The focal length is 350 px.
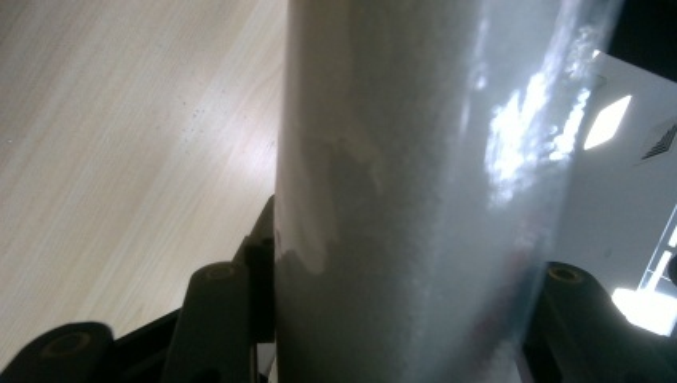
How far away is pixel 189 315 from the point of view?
0.064 meters

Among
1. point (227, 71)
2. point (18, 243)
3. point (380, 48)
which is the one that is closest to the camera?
point (380, 48)

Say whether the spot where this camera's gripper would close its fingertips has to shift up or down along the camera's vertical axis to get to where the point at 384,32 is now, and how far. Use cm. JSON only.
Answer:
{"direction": "up", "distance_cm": 2.9}

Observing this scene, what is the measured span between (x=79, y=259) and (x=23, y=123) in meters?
0.079

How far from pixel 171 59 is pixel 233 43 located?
0.152ft

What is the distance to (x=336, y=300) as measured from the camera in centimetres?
6.3

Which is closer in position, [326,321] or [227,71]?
[326,321]

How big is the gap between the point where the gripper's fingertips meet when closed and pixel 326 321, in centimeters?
5.2

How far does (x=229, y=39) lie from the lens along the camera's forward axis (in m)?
0.214

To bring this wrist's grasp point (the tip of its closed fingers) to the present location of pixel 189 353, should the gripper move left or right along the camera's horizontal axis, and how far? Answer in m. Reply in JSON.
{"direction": "left", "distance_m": 0.033}

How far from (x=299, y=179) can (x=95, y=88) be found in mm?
149

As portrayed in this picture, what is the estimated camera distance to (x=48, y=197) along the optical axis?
159 mm

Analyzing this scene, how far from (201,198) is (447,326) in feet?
0.717

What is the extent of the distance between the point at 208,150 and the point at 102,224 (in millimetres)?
76

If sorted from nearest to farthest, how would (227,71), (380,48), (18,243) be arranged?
(380,48) < (18,243) < (227,71)

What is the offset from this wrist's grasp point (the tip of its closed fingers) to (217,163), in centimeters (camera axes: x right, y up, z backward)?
(-9.4, 2.6, -13.4)

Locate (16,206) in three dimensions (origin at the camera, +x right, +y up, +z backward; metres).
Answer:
(-0.139, -0.007, -0.150)

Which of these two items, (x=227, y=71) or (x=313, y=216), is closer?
(x=313, y=216)

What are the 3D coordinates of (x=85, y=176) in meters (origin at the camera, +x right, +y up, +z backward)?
(-0.124, 0.007, -0.169)

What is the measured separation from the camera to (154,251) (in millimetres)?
228

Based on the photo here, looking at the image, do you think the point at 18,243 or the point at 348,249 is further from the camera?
the point at 18,243

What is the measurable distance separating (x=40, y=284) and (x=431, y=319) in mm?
203

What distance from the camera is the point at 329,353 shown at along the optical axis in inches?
2.60

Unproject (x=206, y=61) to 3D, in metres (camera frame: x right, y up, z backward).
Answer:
(-0.077, 0.077, -0.205)

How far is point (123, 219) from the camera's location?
19.7cm

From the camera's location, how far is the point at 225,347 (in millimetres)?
57

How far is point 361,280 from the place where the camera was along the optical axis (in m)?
0.061
